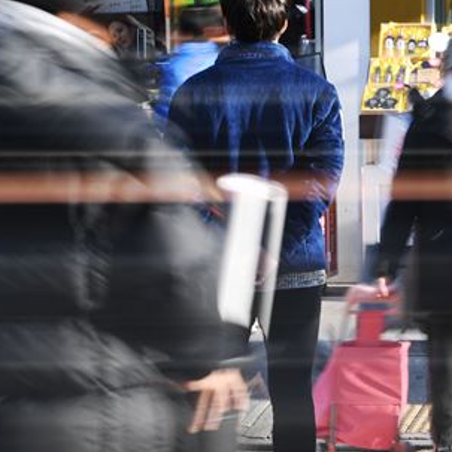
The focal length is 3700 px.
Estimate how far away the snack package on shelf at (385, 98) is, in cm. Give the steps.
Edge pixels: (362, 98), (408, 98)
True size ≈ 28.9 cm
Size in the image = 408 − 362 = 46 px
Depth = focal length × true size ÷ size in the image = 3700 × 28.9 ÷ 46 = 2324.6 cm
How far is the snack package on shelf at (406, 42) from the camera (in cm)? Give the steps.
Edge pixels: (379, 30), (435, 30)
True size ≈ 36.0 cm
Size in the image = 435 − 379 = 56 px
Depth = focal length × true size ÷ size in the image = 3700 × 36.0 ÷ 56 = 2378.6 cm
